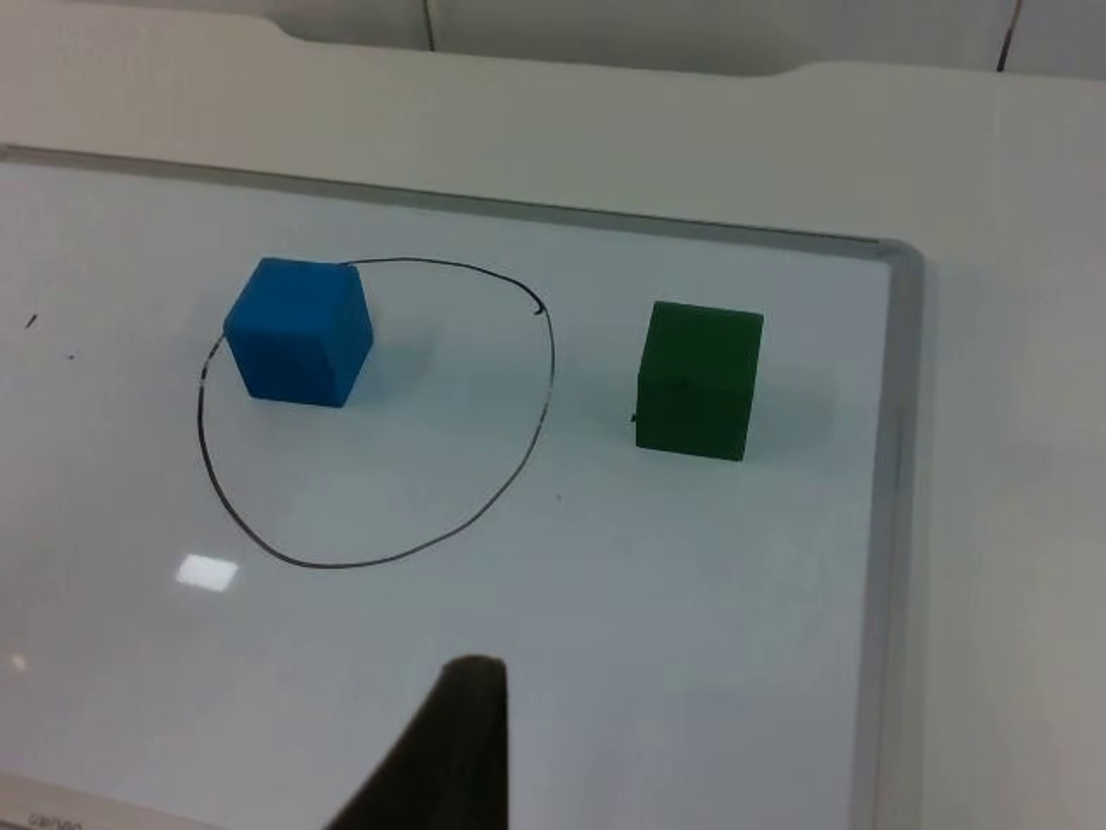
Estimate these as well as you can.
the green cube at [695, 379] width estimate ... 5 cm.
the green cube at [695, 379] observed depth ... 44 cm.
